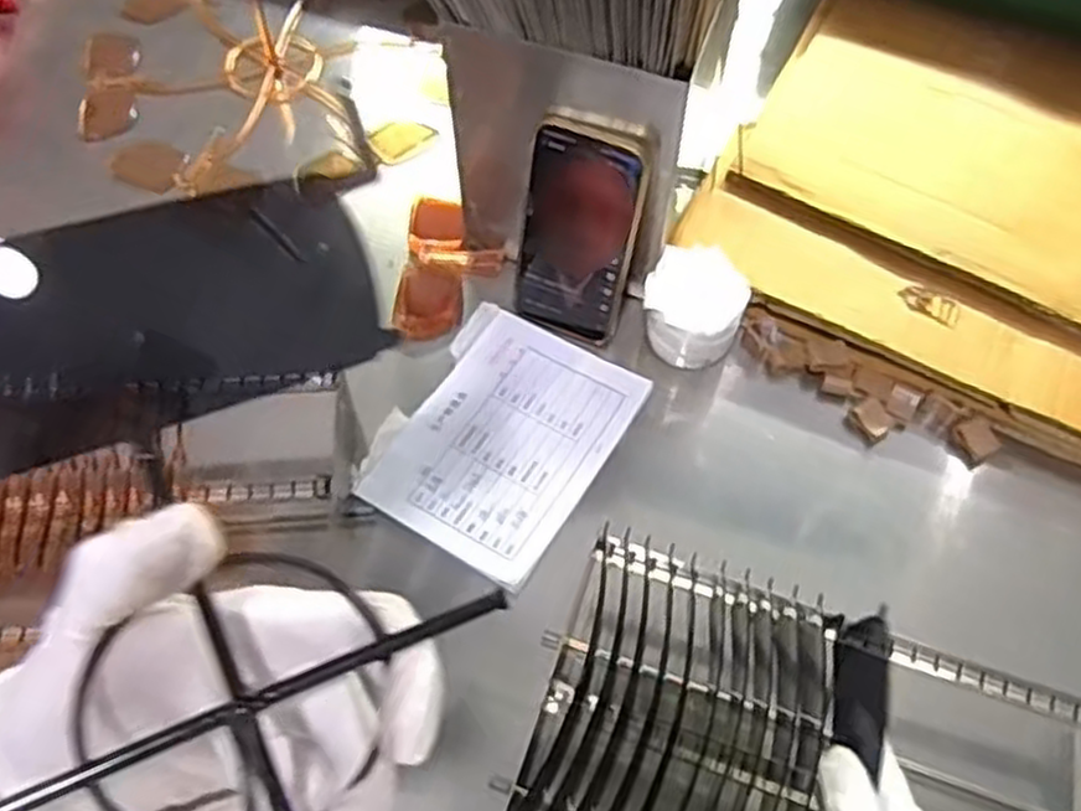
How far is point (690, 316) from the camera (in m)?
0.612
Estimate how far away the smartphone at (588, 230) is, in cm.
60.8
